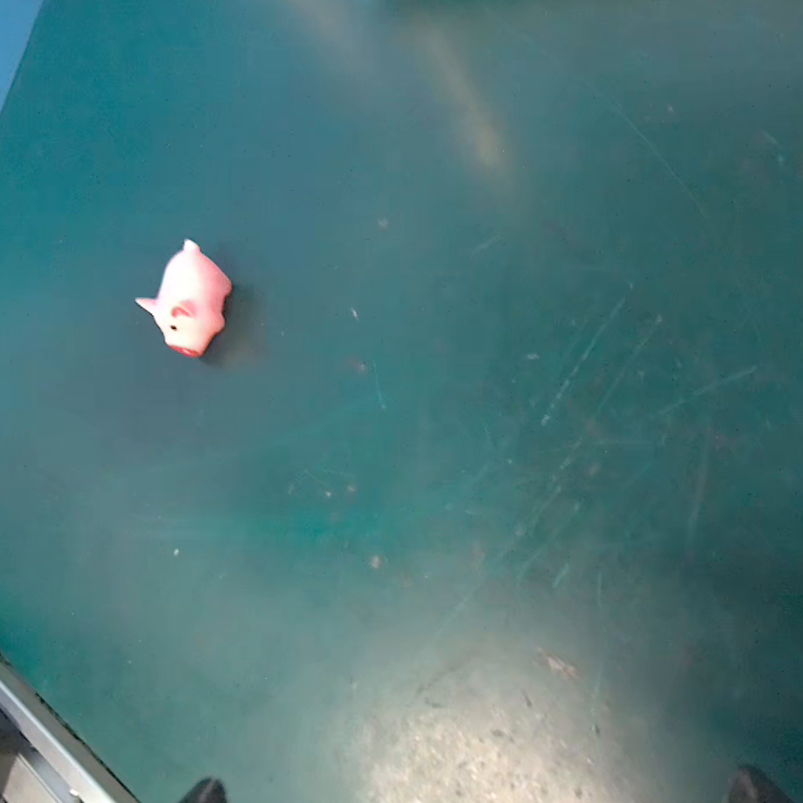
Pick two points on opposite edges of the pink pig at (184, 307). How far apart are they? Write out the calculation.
True size ~ 4.3 cm
Edge pixels: (162, 335), (219, 267)
Apparent size = sqrt((219 - 162)**2 + (335 - 267)**2) = 89 px
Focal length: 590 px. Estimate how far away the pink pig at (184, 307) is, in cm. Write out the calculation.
Depth = focal length * true size / apparent size = 590 * 4.3 / 89 = 28.5 cm
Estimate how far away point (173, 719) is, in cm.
25.8
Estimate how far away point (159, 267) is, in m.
0.35
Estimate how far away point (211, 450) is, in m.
0.29
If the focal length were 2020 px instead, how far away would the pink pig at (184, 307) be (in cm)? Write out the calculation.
Depth = focal length * true size / apparent size = 2020 * 4.3 / 89 = 97.6 cm
